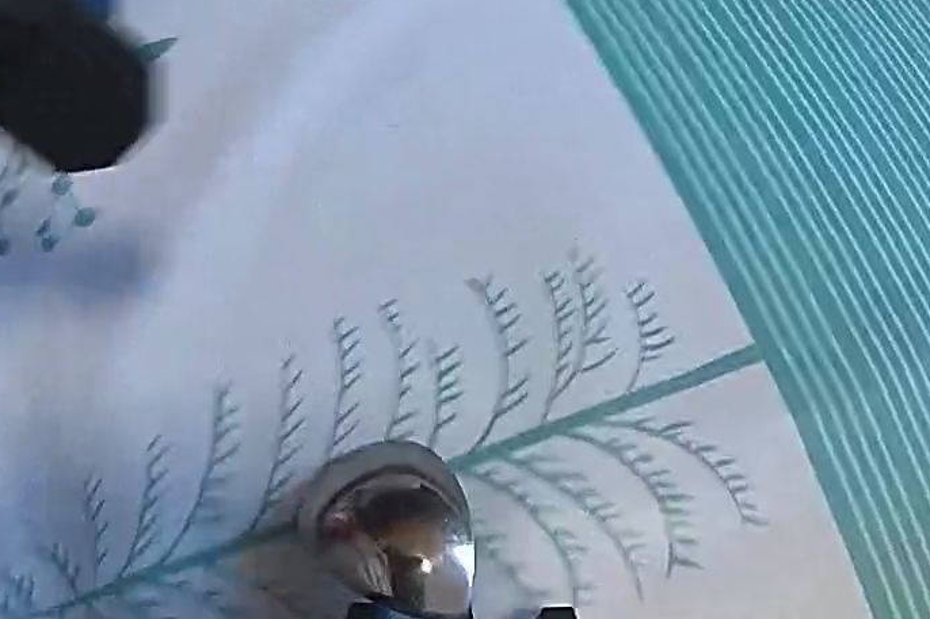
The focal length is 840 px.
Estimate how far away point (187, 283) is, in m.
0.135
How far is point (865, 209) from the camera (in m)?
0.141
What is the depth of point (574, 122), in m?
0.146
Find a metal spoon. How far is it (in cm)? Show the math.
Location: (387, 515)
Endpoints: (388, 605), (465, 497)
Apparent span = √((465 − 388)² + (605 − 497)²) = 133 px
Actual span ≈ 1.9 cm
Distance = focal length × actual span / apparent span = 840 × 1.9 / 133 = 12.0 cm
